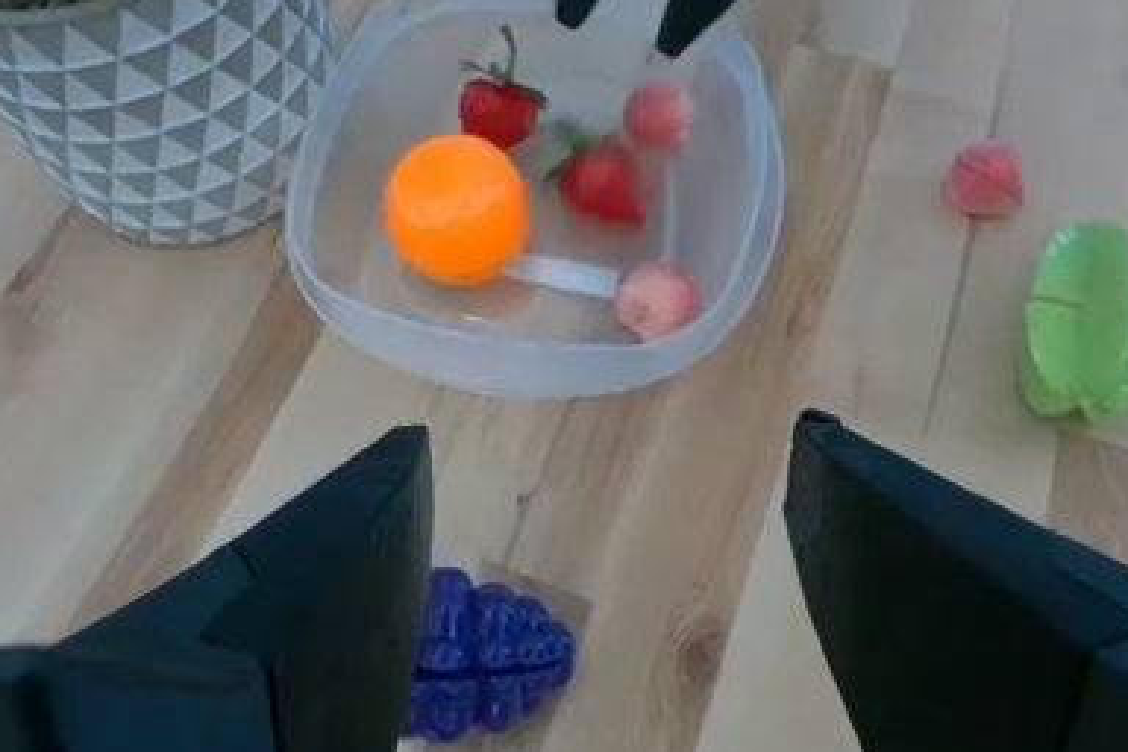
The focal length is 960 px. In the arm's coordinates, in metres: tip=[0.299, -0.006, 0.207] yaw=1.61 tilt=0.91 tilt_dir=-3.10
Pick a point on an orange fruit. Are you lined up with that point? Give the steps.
Orange fruit: pixel (456, 201)
Where the gripper would land if lowered vertically: (554, 734)
Gap right in the image ≈ -0.031 m
Gap up in the image ≈ 0.164 m
Image right, in the arm's axes = (cos(yaw), sin(yaw)) = (cos(1.61), sin(1.61)) = (-0.039, 0.999)
Image up, in the arm's axes = (-sin(yaw), cos(yaw)) = (-0.999, -0.039)
Move = gap right × image right + gap up × image up = -0.031 × (-0.039, 0.999) + 0.164 × (-0.999, -0.039) = (-0.163, -0.037) m
Target = tip + move = (0.299, -0.006) + (-0.163, -0.037) = (0.136, -0.043) m
Length of the move = √((-0.163)² + (-0.037)²) = 0.167 m
Lined up (within 0.02 m)? 0.167 ≥ 0.02, so no
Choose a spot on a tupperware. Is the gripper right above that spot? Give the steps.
Tupperware: pixel (712, 195)
Where the gripper would land if lowered vertically: (554, 734)
Gap right in the image ≈ 0.068 m
Gap up in the image ≈ 0.195 m
Image right, in the arm's axes = (cos(yaw), sin(yaw)) = (cos(1.61), sin(1.61)) = (-0.039, 0.999)
Image up, in the arm's axes = (-sin(yaw), cos(yaw)) = (-0.999, -0.039)
Move = gap right × image right + gap up × image up = 0.068 × (-0.039, 0.999) + 0.195 × (-0.999, -0.039) = (-0.197, 0.060) m
Target = tip + move = (0.299, -0.006) + (-0.197, 0.060) = (0.102, 0.054) m
Length of the move = √((-0.197)² + 0.060²) = 0.206 m
Lined up (within 0.02 m)? 0.206 ≥ 0.02, so no
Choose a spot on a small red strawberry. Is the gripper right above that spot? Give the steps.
Small red strawberry: pixel (500, 107)
Where the gripper would land if lowered vertically: (554, 734)
Gap right in the image ≈ -0.016 m
Gap up in the image ≈ 0.221 m
Image right, in the arm's axes = (cos(yaw), sin(yaw)) = (cos(1.61), sin(1.61)) = (-0.039, 0.999)
Image up, in the arm's axes = (-sin(yaw), cos(yaw)) = (-0.999, -0.039)
Move = gap right × image right + gap up × image up = -0.016 × (-0.039, 0.999) + 0.221 × (-0.999, -0.039) = (-0.220, -0.025) m
Target = tip + move = (0.299, -0.006) + (-0.220, -0.025) = (0.079, -0.031) m
Length of the move = √((-0.220)² + (-0.025)²) = 0.221 m
Lined up (within 0.02 m)? 0.221 ≥ 0.02, so no
